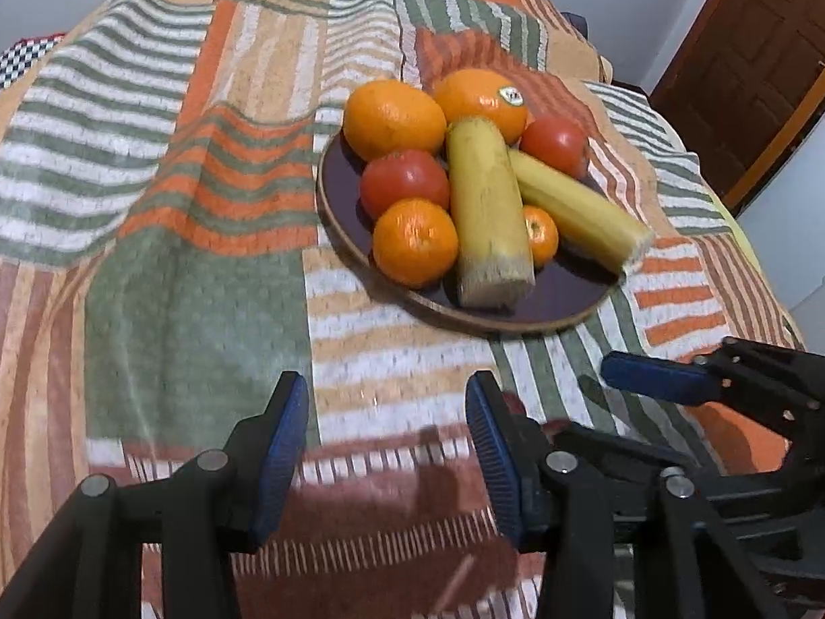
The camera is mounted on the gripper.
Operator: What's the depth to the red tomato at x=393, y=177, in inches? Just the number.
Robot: 7.6
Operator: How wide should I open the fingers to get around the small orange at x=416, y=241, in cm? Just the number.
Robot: 3.8
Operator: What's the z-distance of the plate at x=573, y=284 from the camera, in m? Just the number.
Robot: 0.214
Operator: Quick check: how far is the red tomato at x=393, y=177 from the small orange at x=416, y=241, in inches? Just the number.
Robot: 1.7
